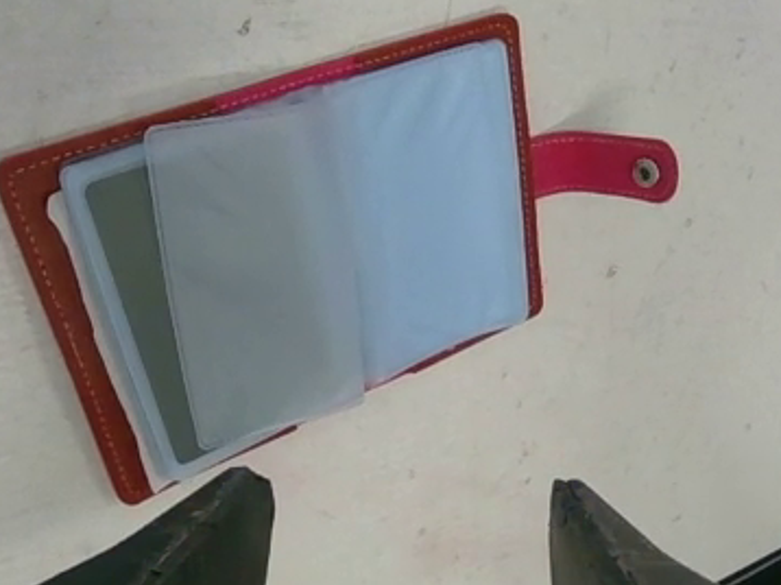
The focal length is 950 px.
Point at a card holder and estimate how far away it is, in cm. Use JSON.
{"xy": [291, 254], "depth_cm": 26.0}
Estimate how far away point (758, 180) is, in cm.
39.7
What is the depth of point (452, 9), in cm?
28.1
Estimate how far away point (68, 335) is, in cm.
24.6
